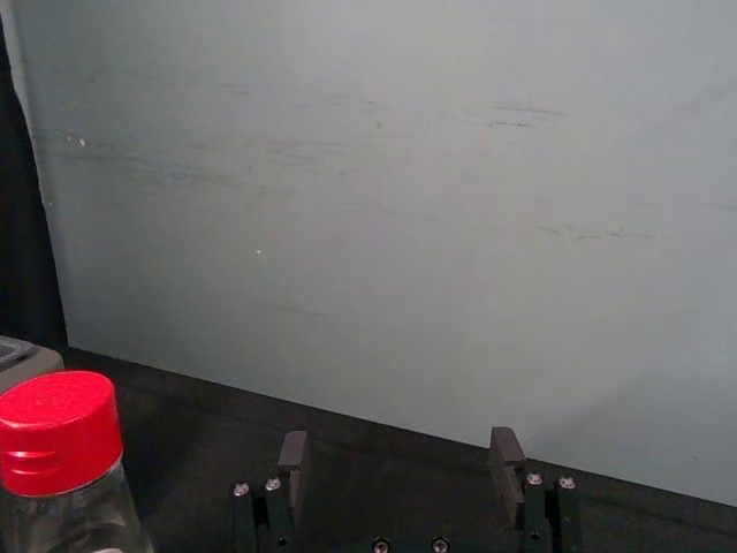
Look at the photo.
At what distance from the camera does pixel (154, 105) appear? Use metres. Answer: 0.687
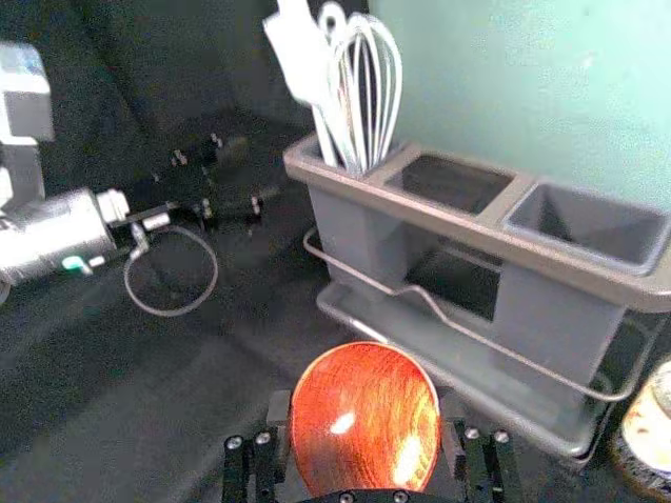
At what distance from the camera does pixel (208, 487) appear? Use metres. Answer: 0.297
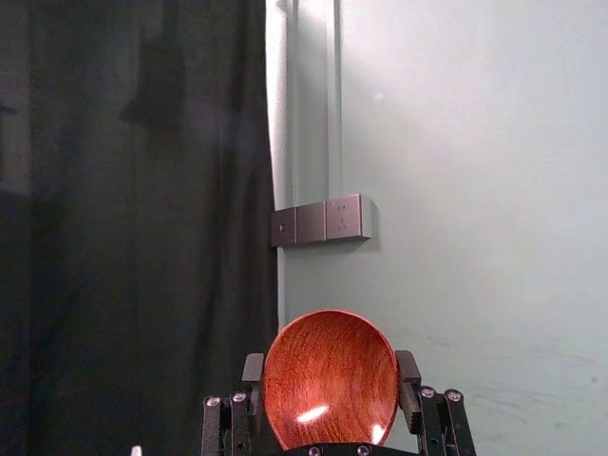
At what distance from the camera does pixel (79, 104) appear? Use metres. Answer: 0.726
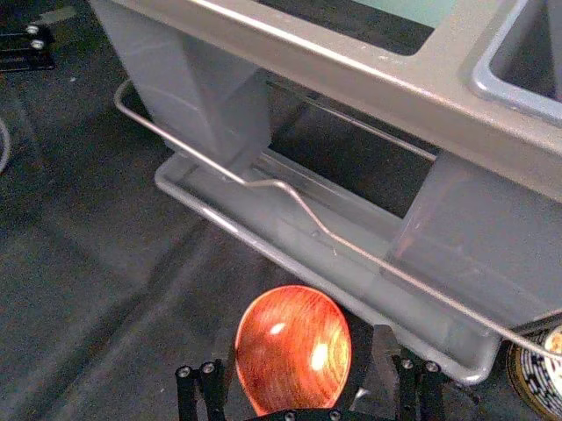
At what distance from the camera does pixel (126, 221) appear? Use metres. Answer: 0.246
